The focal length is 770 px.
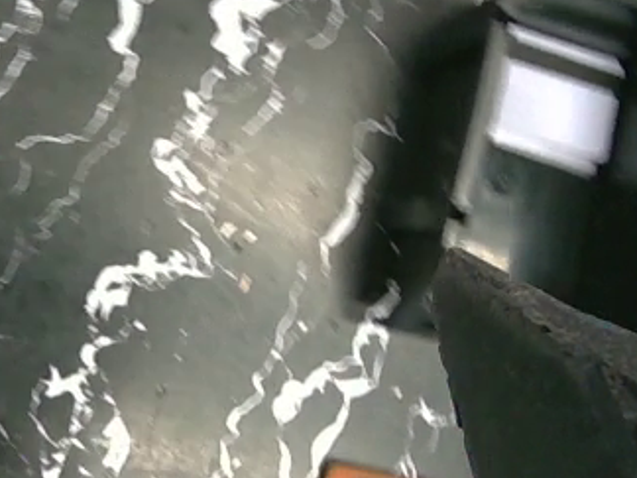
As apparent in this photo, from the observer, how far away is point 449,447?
1.391 ft

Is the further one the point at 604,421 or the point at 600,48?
the point at 600,48

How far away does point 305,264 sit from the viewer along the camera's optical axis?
1.318 ft

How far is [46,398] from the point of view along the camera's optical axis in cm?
37.0

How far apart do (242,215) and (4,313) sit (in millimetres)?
127

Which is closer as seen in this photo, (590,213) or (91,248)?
(91,248)

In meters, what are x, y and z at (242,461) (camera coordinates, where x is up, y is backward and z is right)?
(-0.110, -0.396, -0.039)

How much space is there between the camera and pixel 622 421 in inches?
3.46

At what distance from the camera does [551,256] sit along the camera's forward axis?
1.422ft

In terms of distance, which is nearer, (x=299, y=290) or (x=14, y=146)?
(x=14, y=146)

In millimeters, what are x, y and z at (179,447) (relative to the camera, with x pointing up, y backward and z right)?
(-103, -387, -69)

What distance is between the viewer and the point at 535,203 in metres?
0.430

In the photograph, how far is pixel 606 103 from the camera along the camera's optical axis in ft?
1.398

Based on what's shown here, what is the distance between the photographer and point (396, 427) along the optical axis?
1.366ft

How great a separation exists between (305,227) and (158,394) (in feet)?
0.366

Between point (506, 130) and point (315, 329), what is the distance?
143 mm

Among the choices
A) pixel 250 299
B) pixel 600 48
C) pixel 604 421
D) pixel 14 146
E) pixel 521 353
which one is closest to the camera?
pixel 604 421

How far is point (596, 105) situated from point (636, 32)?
44mm

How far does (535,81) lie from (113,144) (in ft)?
0.728

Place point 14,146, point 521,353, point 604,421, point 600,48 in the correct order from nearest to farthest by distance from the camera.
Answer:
1. point 604,421
2. point 521,353
3. point 14,146
4. point 600,48

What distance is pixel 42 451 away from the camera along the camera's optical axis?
37.0cm

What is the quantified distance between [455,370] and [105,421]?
274 mm

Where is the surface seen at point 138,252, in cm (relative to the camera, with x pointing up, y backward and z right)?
(-0.7, -37.9, -9.0)
